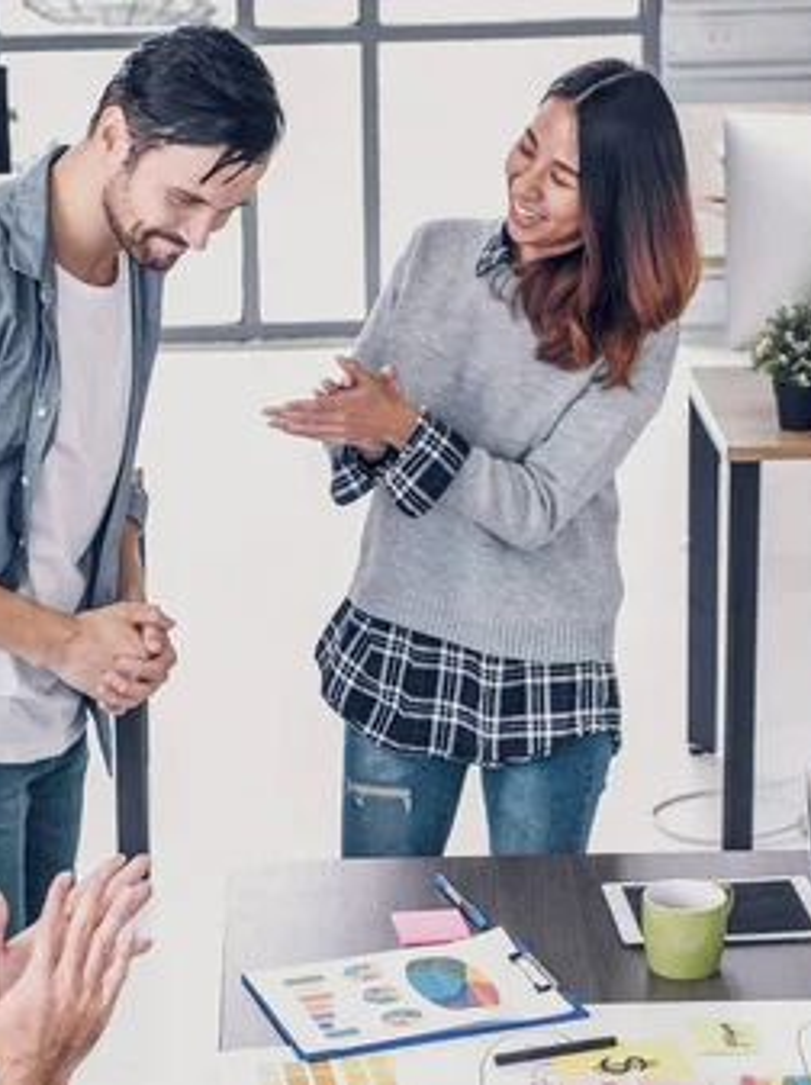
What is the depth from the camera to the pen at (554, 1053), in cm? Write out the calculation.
Edges: (493, 1060), (617, 1039)
Actual size across the line of sight ≈ 10.9 cm
Apparent size = √((617 − 493)² + (1060 − 1039)²) = 126 px
Focal length ≈ 2310 px
Depth = focal length × actual size / apparent size = 2310 × 10.9 / 126 = 199.8 cm
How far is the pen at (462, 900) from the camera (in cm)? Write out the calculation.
Edges: (436, 874), (487, 930)
Actual size across the line of sight ≈ 7.4 cm
Apparent size = √((487 − 436)² + (930 − 874)²) = 76 px
Depth = focal length × actual size / apparent size = 2310 × 7.4 / 76 = 224.9 cm
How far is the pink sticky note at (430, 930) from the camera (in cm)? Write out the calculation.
Edges: (393, 930), (468, 925)
Actual size across the line of sight ≈ 7.2 cm
Apparent size = √((468 − 393)² + (930 − 925)²) = 75 px
Depth = focal length × actual size / apparent size = 2310 × 7.2 / 75 = 221.8 cm
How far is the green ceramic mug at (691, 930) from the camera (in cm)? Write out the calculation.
Edges: (684, 878), (684, 981)
Actual size across the line of sight ≈ 9.4 cm
Apparent size = 981 − 878 = 103 px
Depth = focal length × actual size / apparent size = 2310 × 9.4 / 103 = 210.8 cm
